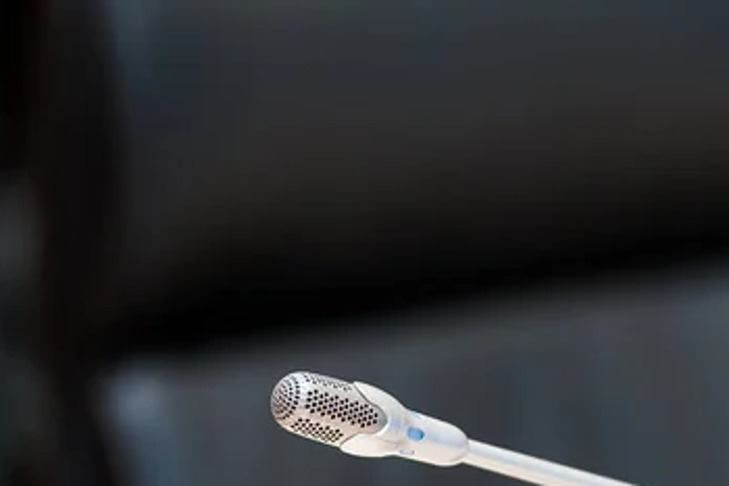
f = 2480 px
Question: From this photo, how wide is the microphone grille?
Answer: 14 millimetres

Question: How far from the camera would you say the microphone grille is?
Answer: 526 millimetres

